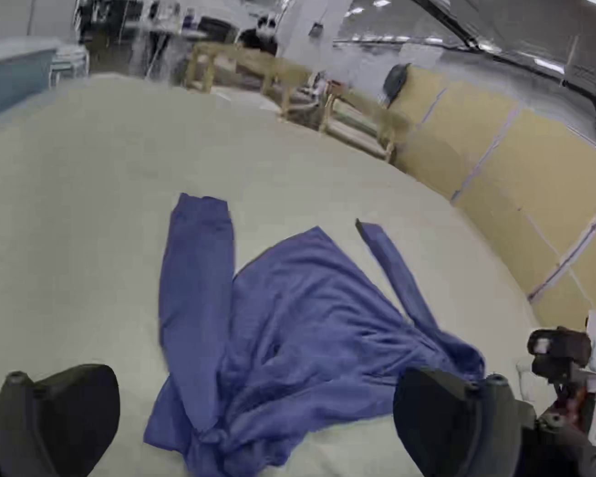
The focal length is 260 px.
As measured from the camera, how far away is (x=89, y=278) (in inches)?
9.33

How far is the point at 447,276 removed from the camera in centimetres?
65.5

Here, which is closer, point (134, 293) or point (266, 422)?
point (266, 422)

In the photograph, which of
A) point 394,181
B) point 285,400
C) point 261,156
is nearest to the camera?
point 285,400

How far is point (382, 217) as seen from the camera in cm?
73.6

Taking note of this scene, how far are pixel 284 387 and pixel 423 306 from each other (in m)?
0.36

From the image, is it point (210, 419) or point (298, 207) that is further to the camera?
point (298, 207)

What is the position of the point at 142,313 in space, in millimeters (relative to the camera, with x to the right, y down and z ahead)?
(-171, 85, 246)

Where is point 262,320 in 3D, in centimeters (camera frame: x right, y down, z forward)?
(-4.2, 10.2, 31.1)

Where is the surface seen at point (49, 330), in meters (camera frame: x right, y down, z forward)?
(-0.253, 0.098, 0.171)

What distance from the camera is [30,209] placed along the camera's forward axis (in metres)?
0.24

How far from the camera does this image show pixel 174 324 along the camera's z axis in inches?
10.10

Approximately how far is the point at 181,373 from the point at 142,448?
89mm

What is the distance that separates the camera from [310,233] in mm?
488

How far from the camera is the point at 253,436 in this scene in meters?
0.20

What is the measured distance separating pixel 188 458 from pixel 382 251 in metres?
0.53

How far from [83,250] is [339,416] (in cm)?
37.6

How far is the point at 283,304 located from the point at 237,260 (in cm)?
9.6

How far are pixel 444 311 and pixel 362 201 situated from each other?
390 millimetres

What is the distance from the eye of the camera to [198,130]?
2.245 feet

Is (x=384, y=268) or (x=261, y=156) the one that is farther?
(x=261, y=156)

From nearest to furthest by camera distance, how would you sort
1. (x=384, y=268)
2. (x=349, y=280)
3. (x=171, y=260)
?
(x=171, y=260) → (x=349, y=280) → (x=384, y=268)

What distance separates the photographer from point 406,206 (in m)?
0.94
